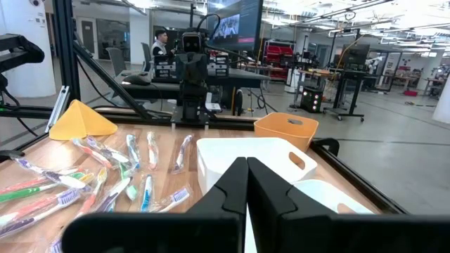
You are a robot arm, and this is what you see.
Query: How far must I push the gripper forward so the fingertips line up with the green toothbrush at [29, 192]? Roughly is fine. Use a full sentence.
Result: The forward offset of the green toothbrush at [29, 192] from the gripper's fingertips along the tool axis is 21 cm.
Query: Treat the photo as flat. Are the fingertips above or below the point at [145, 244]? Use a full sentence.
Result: The fingertips appear above the point at [145, 244] in the photo.
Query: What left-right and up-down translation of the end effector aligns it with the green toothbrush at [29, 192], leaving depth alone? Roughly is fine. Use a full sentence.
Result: In the wrist camera view, aligning the jaws with the green toothbrush at [29, 192] takes a move of 32 cm to the left and 17 cm down.
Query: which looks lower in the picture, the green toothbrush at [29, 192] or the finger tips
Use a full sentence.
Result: In the picture, the green toothbrush at [29, 192] appears lower than the finger tips.
